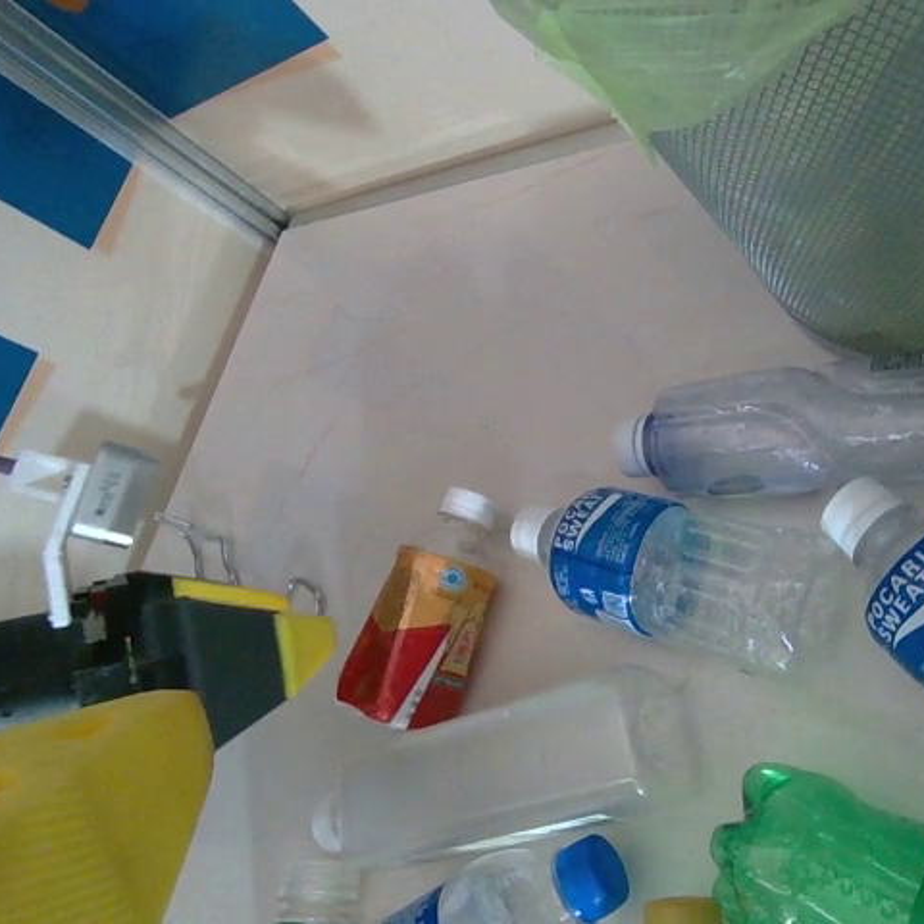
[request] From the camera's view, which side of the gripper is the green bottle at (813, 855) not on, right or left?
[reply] left
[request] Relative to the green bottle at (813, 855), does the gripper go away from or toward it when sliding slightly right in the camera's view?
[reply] toward
